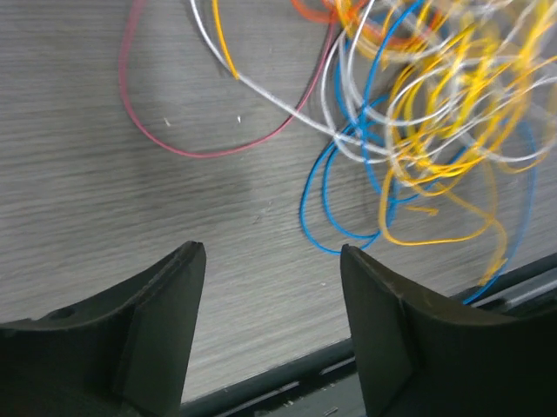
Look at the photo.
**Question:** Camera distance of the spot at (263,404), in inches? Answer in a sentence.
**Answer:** The range from the camera to the spot at (263,404) is 10.2 inches.

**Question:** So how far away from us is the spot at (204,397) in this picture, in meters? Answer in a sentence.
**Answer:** The camera sees the spot at (204,397) at a depth of 0.228 meters.

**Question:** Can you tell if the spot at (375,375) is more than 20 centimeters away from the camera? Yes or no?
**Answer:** No

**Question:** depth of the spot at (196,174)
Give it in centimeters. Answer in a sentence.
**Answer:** The camera is separated from the spot at (196,174) by 17.0 centimeters.

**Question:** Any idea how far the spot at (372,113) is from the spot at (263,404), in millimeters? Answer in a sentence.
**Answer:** The spot at (263,404) lies at a distance from the spot at (372,113) of about 223 millimeters.

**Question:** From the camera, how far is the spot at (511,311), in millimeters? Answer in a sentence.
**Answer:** The camera is separated from the spot at (511,311) by 363 millimeters.

